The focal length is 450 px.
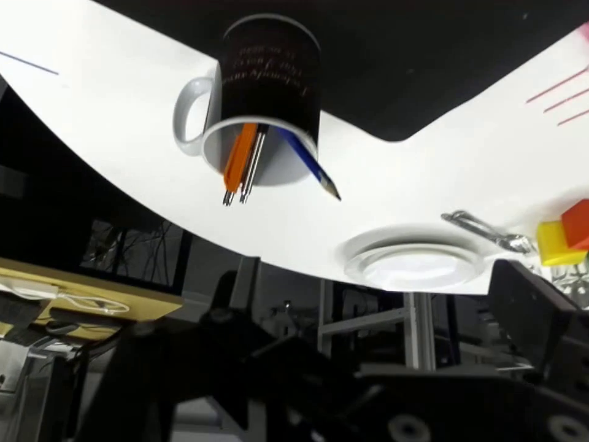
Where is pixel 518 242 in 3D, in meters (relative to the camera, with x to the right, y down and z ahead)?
(0.335, 0.033, 0.663)

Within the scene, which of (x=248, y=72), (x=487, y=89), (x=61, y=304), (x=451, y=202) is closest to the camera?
(x=248, y=72)

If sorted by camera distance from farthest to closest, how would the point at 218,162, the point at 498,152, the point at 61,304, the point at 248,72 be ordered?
the point at 61,304
the point at 498,152
the point at 218,162
the point at 248,72

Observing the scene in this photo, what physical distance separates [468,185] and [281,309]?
2915 millimetres

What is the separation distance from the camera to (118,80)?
420 millimetres

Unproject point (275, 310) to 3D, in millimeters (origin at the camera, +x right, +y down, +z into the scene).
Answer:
(-143, 687, 3388)

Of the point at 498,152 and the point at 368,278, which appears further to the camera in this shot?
the point at 368,278

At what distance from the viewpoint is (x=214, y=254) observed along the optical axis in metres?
2.675

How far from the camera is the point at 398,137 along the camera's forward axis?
0.463m

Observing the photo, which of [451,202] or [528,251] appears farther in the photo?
[528,251]

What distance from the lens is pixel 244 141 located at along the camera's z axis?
13.00 inches

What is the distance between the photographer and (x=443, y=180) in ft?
1.758

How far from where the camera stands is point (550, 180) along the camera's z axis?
52.5 centimetres

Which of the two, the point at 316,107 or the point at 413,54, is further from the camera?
the point at 413,54

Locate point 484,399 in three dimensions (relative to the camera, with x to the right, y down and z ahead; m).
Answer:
(0.038, 0.036, 0.090)

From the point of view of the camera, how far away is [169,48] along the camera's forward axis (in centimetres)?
37.9

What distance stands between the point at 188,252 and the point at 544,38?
1.073 m

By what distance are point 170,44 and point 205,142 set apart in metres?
0.113

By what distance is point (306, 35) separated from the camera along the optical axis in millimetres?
349

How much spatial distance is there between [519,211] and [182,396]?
0.593m

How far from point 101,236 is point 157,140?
3.693 ft

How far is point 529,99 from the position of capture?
15.94 inches

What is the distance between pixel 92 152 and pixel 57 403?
2.974 feet
